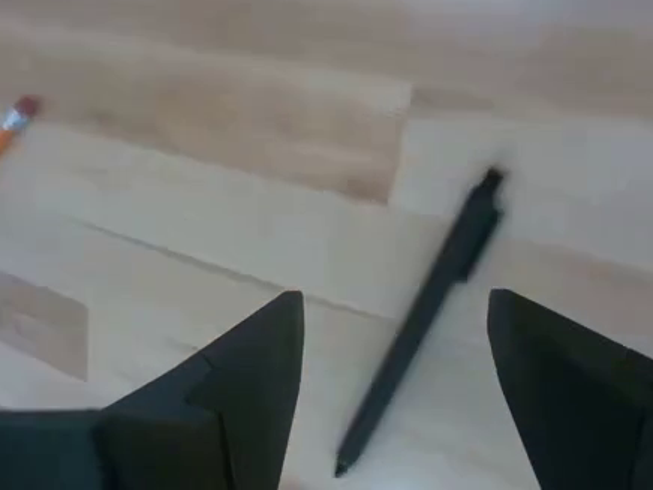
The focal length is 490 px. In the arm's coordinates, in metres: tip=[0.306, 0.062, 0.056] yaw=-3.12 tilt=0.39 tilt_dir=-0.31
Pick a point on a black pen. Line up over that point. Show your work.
Black pen: at (478, 218)
Where the gripper would land: (448, 236)
Offset right in the image ~ 0.009 m
Offset up in the image ~ 0.008 m
Image right, in the arm's axes = (cos(yaw), sin(yaw)) = (cos(-3.12), sin(-3.12)) = (-1.000, -0.022)
Image up, in the arm's axes = (-sin(yaw), cos(yaw)) = (0.022, -1.000)
Move = offset right * image right + offset up * image up = 0.009 * (-1.000, -0.022) + 0.008 * (0.022, -1.000) = (-0.009, -0.008) m
Target = tip + move = (0.306, 0.062) + (-0.009, -0.008) = (0.297, 0.054) m
Distance to move = sqrt((-0.009)**2 + (-0.008)**2) = 0.012 m
Lined up to begin with (within 0.02 m)? 0.012 < 0.02, so yes
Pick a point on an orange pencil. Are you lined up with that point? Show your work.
Orange pencil: at (23, 113)
Where the gripper would land: (448, 236)
Offset right in the image ~ -0.206 m
Offset up in the image ~ 0.040 m
Image right, in the arm's axes = (cos(yaw), sin(yaw)) = (cos(-3.12), sin(-3.12)) = (-1.000, -0.022)
Image up, in the arm's axes = (-sin(yaw), cos(yaw)) = (0.022, -1.000)
Move = offset right * image right + offset up * image up = -0.206 * (-1.000, -0.022) + 0.040 * (0.022, -1.000) = (0.207, -0.035) m
Target = tip + move = (0.306, 0.062) + (0.207, -0.035) = (0.513, 0.027) m
Distance to move = sqrt(0.207**2 + (-0.035)**2) = 0.210 m
Lined up (within 0.02 m)? 0.210 >= 0.02, so no
